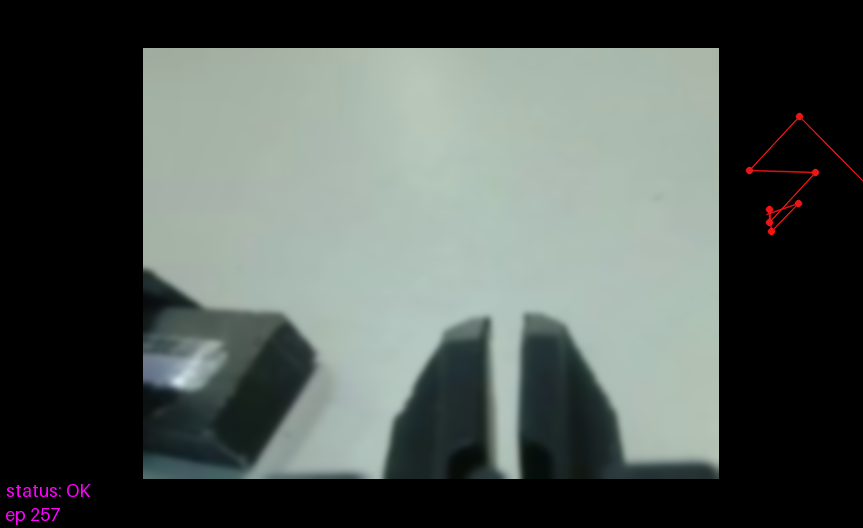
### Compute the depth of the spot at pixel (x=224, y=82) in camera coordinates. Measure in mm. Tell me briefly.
About 573 millimeters.

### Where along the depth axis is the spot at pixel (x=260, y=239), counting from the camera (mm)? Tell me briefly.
Looks like 319 millimeters.

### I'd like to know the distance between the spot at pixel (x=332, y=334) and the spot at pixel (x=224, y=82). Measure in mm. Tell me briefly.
~420 millimeters

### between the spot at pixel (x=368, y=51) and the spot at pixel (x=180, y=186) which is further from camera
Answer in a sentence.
The spot at pixel (x=368, y=51) lies farther out.

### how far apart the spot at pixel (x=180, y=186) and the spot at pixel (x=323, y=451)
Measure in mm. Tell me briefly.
~285 millimeters

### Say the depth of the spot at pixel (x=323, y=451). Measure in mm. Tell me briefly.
188 millimeters or so.

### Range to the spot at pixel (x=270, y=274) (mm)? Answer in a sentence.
The depth is 288 millimeters.

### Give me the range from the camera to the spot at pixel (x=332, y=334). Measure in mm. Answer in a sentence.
I'd say 237 millimeters.

